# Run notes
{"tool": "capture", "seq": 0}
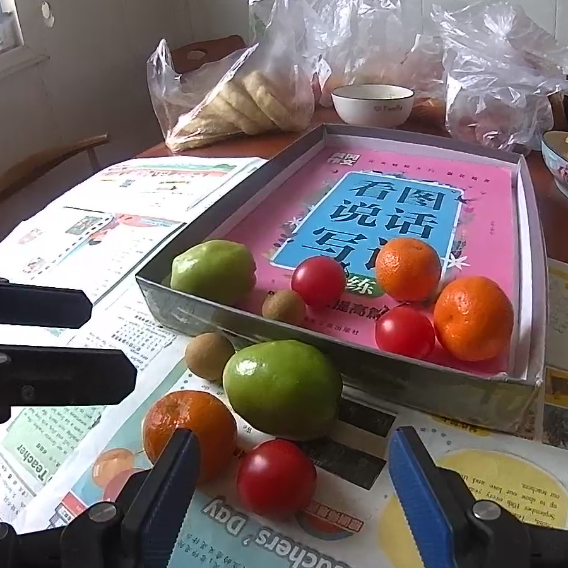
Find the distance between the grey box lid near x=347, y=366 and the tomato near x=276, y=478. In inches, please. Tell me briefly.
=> It's about 2.5 inches.
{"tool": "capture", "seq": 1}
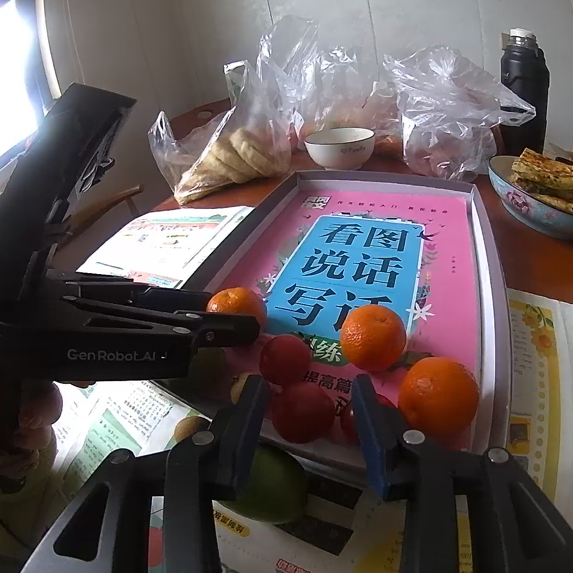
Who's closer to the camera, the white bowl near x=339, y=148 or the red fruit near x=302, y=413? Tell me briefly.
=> The red fruit, it seems.
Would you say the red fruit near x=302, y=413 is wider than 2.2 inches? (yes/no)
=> no
